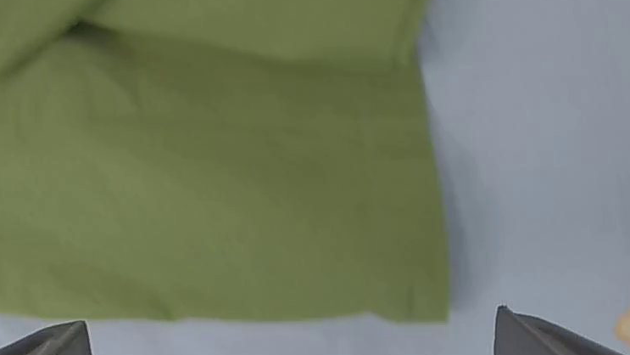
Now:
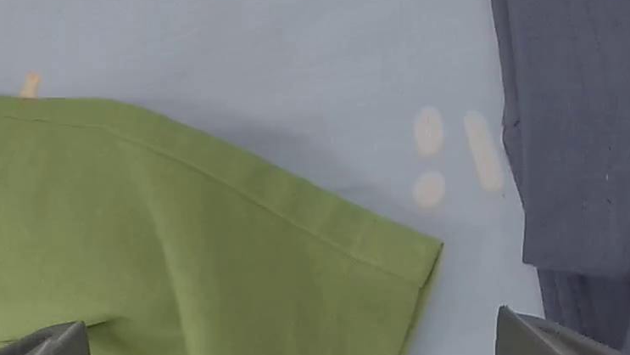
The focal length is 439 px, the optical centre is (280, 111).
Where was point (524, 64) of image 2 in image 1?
out of view
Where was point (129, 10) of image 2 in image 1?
out of view
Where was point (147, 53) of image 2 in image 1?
out of view
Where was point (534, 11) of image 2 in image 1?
out of view
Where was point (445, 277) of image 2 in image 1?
out of view
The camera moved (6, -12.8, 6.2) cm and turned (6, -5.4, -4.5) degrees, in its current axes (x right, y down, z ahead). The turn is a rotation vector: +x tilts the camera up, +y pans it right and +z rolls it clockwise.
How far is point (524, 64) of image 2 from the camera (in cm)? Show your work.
Same point in image 1: out of view, so can't triangulate
Estimated depth ~ 12.1 cm
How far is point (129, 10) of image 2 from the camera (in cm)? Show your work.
Same point in image 1: out of view, so can't triangulate
Estimated depth ~ 25.9 cm
